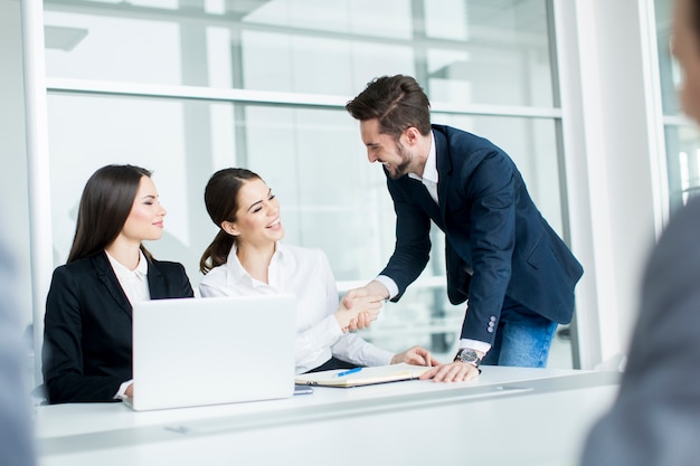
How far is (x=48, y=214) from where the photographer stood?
12.0ft

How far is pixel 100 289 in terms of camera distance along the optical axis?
2.75 metres

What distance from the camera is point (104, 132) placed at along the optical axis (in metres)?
3.87

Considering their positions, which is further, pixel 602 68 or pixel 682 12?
pixel 602 68

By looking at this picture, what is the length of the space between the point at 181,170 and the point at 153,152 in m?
0.16

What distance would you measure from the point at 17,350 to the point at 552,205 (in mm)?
5137

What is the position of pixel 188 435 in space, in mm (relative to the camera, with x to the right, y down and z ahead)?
(-295, 370, 1497)

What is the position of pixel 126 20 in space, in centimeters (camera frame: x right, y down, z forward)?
(-109, -103, 399)

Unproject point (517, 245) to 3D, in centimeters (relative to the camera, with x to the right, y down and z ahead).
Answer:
(61, 4, 300)

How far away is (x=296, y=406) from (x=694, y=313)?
146 centimetres

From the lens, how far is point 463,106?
193 inches

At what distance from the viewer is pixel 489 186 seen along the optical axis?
2.76 m

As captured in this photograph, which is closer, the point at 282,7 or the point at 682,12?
the point at 682,12

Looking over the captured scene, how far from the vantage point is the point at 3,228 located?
38 centimetres

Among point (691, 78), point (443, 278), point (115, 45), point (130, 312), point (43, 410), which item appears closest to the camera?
point (691, 78)

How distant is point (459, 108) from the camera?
489cm

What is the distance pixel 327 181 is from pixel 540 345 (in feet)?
5.77

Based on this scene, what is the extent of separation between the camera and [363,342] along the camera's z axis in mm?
2943

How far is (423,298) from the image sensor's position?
463 cm

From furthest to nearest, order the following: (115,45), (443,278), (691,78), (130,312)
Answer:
(443,278), (115,45), (130,312), (691,78)

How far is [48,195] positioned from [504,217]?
2.08 metres

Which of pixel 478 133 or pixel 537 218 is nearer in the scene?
pixel 537 218

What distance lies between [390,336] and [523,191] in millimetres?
1684
